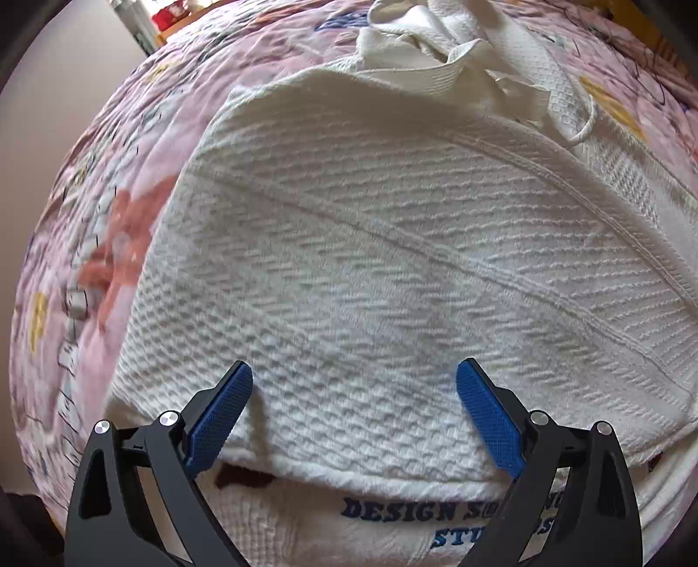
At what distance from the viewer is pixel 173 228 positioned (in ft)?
0.45

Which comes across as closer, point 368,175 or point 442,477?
point 442,477

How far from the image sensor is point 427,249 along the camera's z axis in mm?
126

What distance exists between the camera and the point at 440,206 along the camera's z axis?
13.2 cm

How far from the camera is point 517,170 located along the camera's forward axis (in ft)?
0.42

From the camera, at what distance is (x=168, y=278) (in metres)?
0.13

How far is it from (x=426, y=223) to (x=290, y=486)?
151 mm

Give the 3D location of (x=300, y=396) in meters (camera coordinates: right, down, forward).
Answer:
(-0.024, 0.048, 0.116)

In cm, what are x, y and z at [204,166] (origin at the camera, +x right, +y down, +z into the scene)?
(-9.6, -8.1, 14.1)

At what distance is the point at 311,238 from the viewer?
135mm

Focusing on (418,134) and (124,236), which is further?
(124,236)

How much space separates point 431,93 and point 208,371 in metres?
0.22

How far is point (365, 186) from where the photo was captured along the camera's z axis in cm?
13.9

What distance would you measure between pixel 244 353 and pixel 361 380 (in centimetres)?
5.8

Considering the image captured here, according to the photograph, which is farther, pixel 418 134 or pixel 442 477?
pixel 418 134

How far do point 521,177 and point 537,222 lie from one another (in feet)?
0.10

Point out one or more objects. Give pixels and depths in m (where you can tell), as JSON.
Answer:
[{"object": "drawcord", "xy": [580, 127]}, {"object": "pink patterned bedspread", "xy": [87, 271]}, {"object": "cream waffle-knit garment", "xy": [371, 261], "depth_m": 0.128}]

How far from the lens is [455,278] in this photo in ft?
0.39
